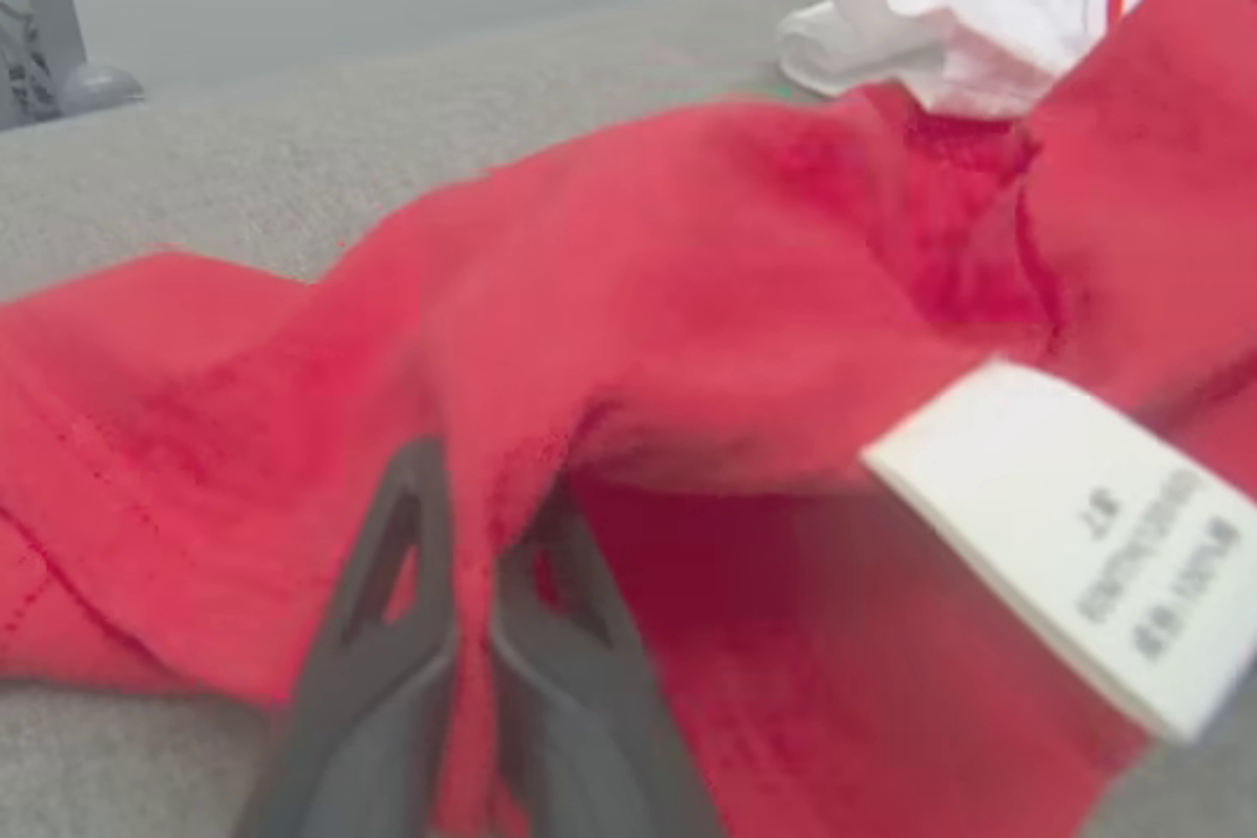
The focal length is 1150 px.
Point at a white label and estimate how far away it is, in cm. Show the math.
Location: (1139, 564)
Edges: (929, 403), (1254, 656)
Apparent size = √((1254 − 929)² + (656 − 403)²) = 412 px
Real size ≈ 3.3 cm
Distance = focal length × real size / apparent size = 1150 × 3.3 / 412 = 9.2 cm
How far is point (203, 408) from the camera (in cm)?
16.0
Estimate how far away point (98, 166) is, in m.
0.252
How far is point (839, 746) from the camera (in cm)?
13.4
